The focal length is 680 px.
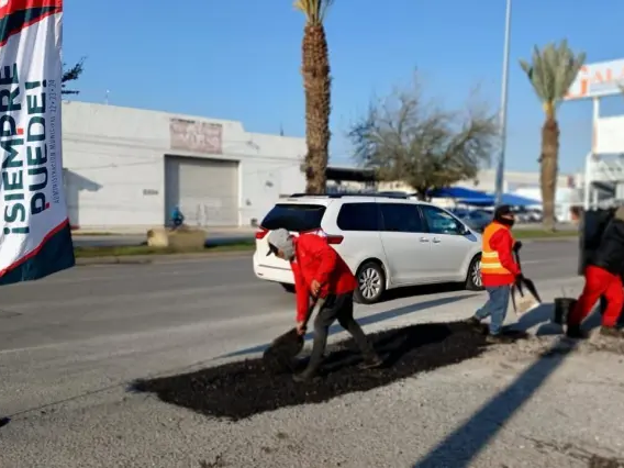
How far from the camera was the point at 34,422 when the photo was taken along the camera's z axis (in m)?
5.04

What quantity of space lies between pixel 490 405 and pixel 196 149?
41631 millimetres

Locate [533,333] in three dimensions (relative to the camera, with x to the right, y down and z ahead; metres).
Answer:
(2.81, 1.26, 8.61)

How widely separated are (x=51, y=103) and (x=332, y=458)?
301cm

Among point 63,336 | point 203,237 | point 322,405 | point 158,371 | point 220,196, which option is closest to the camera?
point 322,405

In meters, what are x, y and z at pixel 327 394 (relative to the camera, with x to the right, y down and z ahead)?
(0.13, 1.35, 5.71)

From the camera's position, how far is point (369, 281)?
11.1 m

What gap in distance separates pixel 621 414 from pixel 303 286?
2.75 meters

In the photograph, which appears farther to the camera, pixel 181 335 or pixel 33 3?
pixel 181 335

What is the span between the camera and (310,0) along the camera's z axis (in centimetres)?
2149

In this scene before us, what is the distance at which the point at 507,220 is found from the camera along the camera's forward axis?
7755 millimetres

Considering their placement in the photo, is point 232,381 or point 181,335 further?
point 181,335

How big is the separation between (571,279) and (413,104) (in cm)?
2082

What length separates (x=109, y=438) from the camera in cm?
468

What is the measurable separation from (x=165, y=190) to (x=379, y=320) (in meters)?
36.9

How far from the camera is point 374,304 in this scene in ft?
36.0

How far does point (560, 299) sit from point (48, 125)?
6816 mm

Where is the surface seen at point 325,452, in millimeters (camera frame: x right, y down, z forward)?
(91, 1437, 4476)

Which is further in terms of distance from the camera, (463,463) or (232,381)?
(232,381)

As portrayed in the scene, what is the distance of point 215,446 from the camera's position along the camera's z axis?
178 inches

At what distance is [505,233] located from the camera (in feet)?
25.3

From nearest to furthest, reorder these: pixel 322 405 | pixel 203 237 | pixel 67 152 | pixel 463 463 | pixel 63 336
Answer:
pixel 463 463
pixel 322 405
pixel 63 336
pixel 203 237
pixel 67 152

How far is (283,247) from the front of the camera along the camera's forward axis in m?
5.78
